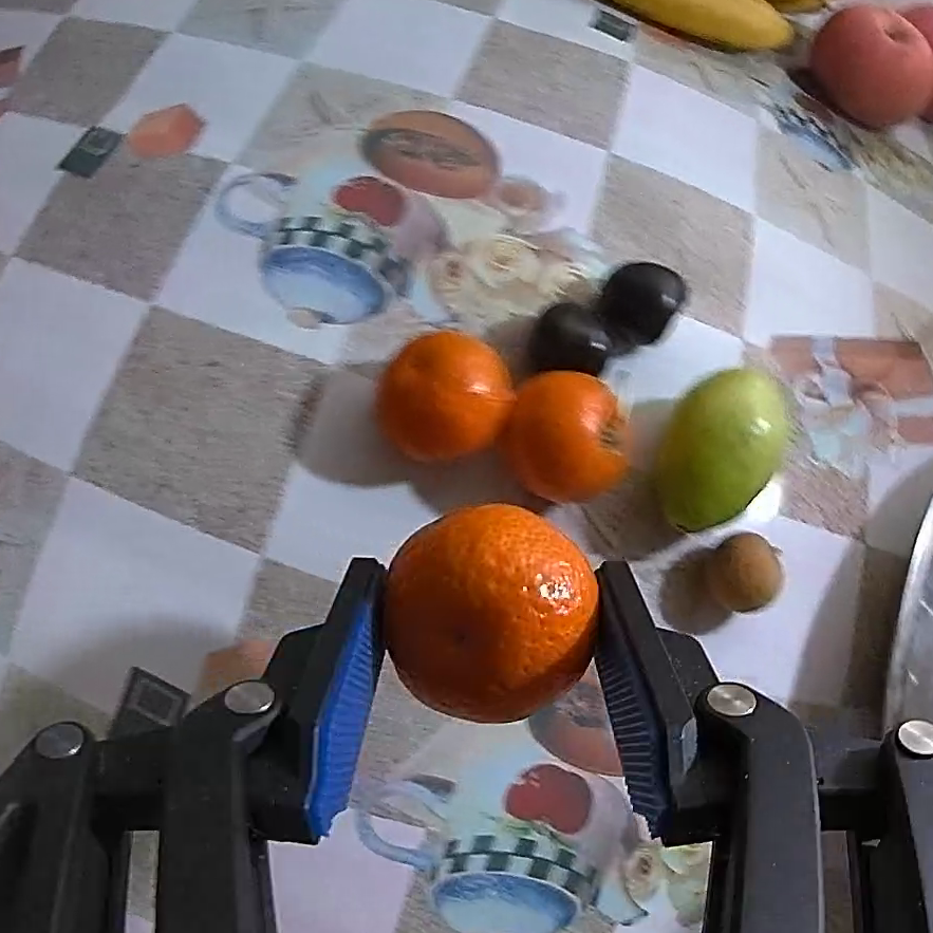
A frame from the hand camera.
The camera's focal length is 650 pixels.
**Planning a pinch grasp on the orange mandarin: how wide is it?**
Approximately 35 millimetres.

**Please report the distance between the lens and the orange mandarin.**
Approximately 96 millimetres.

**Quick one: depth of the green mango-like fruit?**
Approximately 172 millimetres.

